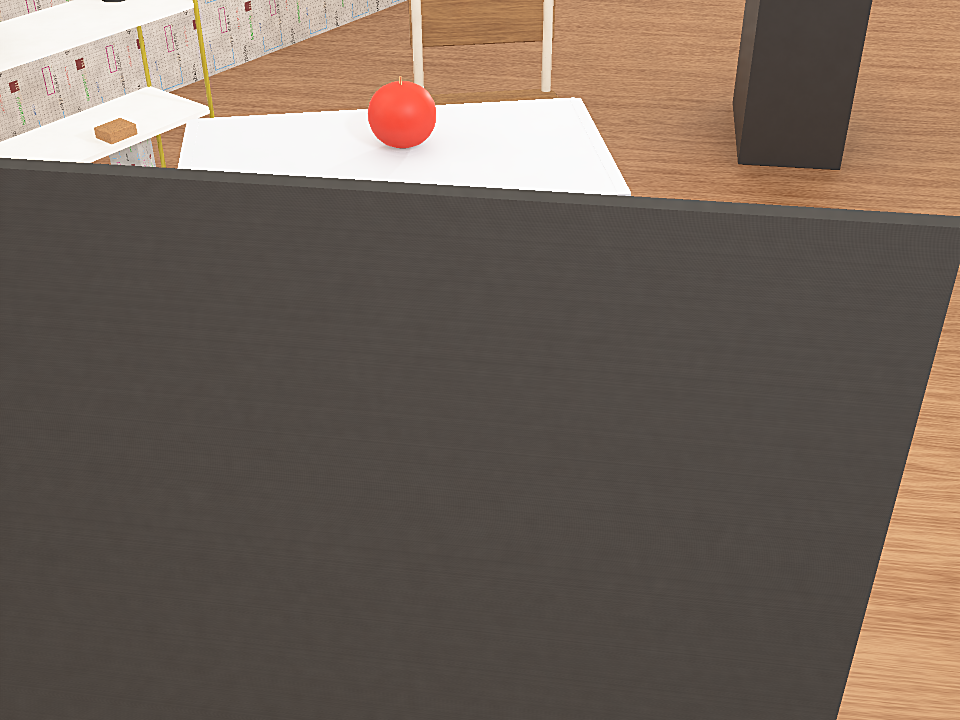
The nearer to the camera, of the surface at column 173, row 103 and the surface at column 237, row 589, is the surface at column 237, row 589.
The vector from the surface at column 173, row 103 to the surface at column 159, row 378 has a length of 1.70 m.
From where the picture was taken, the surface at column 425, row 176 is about 1.33 m away.
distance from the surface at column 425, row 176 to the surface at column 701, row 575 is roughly 0.55 m
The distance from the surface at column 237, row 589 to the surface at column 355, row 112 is 0.63 m.
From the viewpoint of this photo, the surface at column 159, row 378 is 1.09 m away.
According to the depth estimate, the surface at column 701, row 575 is 1.14 m from the camera.
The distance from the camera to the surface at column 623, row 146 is 4.19 m.
